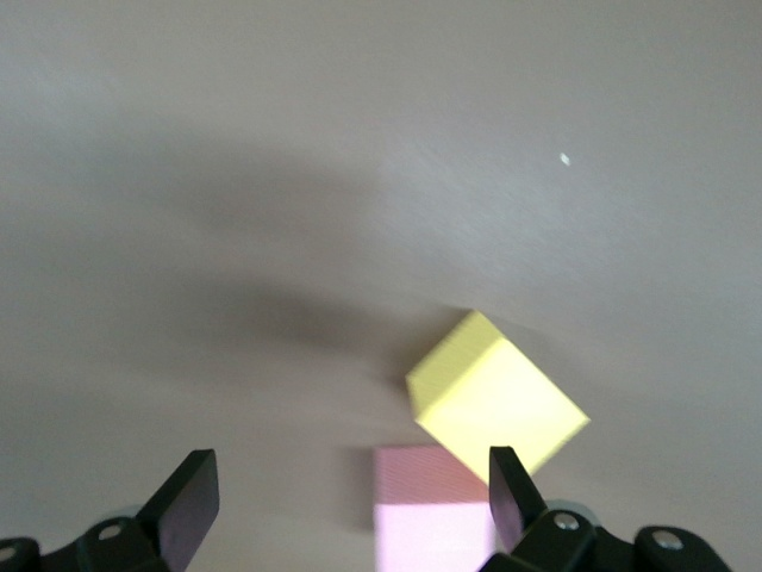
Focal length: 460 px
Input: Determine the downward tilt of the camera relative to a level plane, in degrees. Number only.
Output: 79
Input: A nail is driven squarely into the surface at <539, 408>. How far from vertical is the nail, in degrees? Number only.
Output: 3
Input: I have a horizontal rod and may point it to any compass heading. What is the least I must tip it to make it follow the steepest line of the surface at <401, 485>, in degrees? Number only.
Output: 89
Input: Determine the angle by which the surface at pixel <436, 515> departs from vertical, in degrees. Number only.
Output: 85
